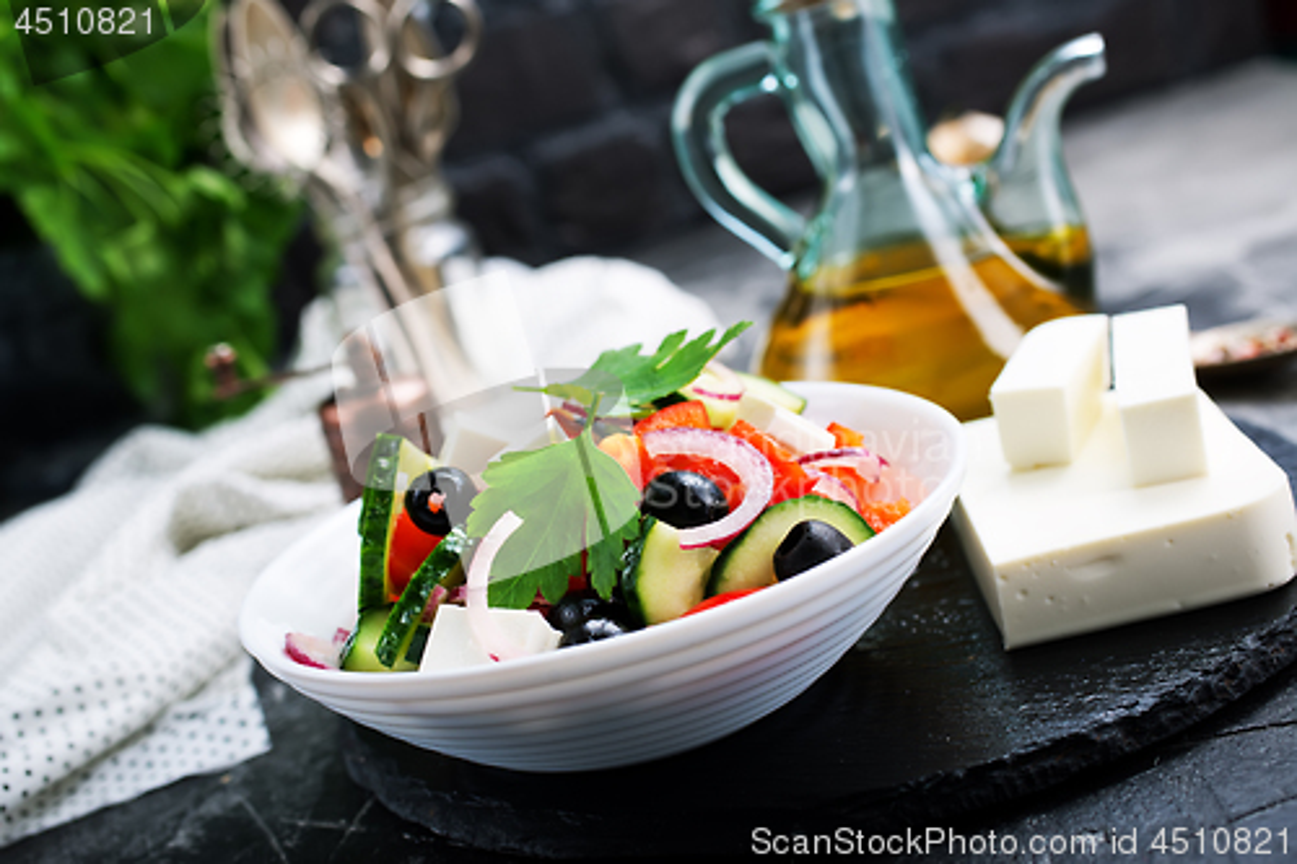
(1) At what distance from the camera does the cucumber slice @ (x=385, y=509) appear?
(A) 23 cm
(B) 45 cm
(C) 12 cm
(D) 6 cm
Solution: B
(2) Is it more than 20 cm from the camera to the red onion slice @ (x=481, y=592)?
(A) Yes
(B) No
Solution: A
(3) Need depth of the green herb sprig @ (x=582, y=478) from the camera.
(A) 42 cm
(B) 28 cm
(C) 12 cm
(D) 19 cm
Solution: A
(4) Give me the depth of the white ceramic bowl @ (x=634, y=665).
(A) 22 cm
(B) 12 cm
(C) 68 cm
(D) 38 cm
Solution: D
